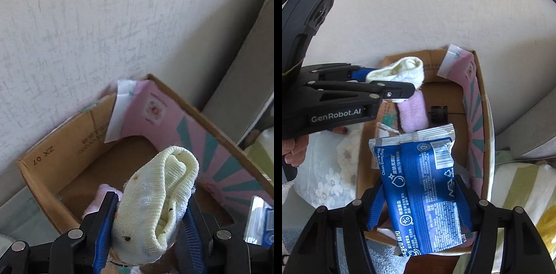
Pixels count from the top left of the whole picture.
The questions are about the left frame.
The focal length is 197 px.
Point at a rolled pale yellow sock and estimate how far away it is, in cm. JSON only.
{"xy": [159, 205], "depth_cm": 9.7}
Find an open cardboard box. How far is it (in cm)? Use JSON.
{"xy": [45, 176], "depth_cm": 20.3}
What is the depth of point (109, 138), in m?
0.272
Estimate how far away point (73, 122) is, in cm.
20.4
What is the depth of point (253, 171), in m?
0.189
